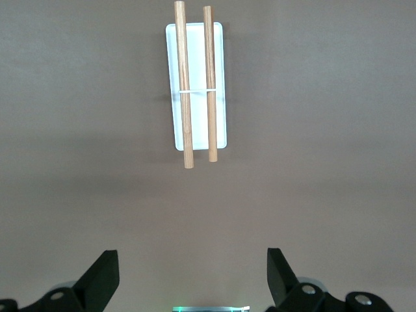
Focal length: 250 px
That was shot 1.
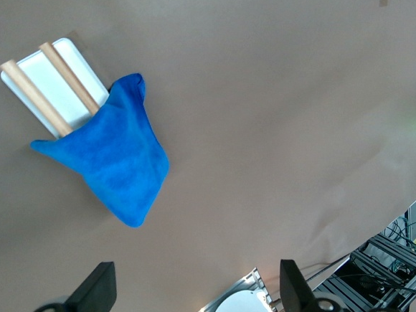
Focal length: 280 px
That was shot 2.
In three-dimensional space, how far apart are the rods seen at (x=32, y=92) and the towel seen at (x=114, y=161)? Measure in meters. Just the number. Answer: 0.117
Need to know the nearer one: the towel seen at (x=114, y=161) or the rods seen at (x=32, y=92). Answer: rods
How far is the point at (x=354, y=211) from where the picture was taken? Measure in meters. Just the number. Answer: 0.829
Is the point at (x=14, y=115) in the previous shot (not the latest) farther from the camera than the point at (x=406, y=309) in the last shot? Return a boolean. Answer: False
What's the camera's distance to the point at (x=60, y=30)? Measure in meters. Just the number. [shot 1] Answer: 0.459
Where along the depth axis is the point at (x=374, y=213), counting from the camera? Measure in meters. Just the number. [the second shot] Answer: 0.878
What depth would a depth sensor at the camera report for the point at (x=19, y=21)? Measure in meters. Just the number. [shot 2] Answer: 0.386
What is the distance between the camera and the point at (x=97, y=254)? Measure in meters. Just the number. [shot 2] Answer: 0.524
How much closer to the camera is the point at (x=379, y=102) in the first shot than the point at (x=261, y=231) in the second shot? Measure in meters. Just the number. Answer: 0.176
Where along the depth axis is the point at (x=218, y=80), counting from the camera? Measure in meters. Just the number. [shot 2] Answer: 0.528
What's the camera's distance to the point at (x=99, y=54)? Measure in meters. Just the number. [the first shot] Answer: 0.471
